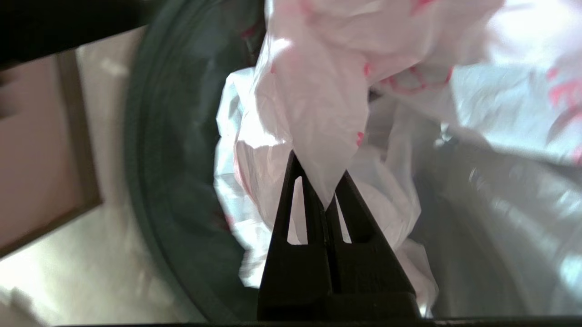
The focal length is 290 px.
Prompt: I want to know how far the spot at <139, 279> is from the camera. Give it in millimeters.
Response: ~657 millimeters.

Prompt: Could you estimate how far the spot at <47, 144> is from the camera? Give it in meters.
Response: ~0.472 meters.

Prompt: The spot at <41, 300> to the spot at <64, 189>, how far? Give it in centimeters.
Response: ~60.1 centimeters.

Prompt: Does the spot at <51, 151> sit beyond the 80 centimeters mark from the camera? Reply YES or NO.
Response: NO.

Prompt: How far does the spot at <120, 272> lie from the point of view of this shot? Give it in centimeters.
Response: ~67.4 centimeters.

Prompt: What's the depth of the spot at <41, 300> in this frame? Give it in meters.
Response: ~0.865 meters.

